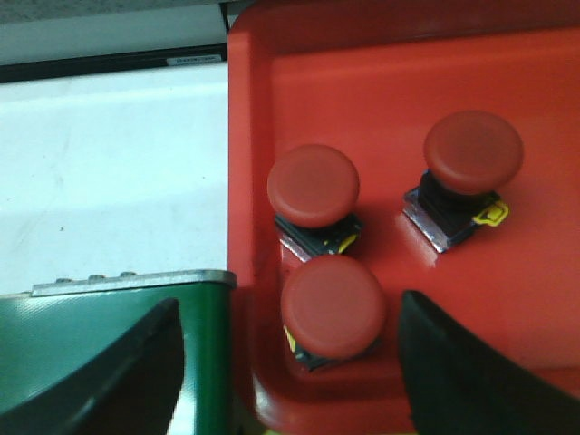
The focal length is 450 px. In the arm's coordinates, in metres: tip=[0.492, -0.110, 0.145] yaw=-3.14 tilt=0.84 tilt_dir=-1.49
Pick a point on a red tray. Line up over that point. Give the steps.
Red tray: pixel (355, 76)
Going straight down, the gripper lands at: (311, 359)
Gap right in the image ≈ 0.033 m
Gap up in the image ≈ 0.189 m
Image right, in the arm's axes = (cos(yaw), sin(yaw)) = (cos(-3.14), sin(-3.14)) = (-1.000, -0.002)
Image up, in the arm's axes = (-sin(yaw), cos(yaw)) = (0.002, -1.000)
Move = gap right * image right + gap up * image up = 0.033 * (-1.000, -0.002) + 0.189 * (0.002, -1.000) = (-0.033, -0.189) m
Target = tip + move = (0.492, -0.110) + (-0.033, -0.189) = (0.459, -0.299) m
Length of the move = sqrt((-0.033)^2 + (-0.189)^2) = 0.192 m
Lined up already (within 0.02 m)? 0.192 >= 0.02, so no
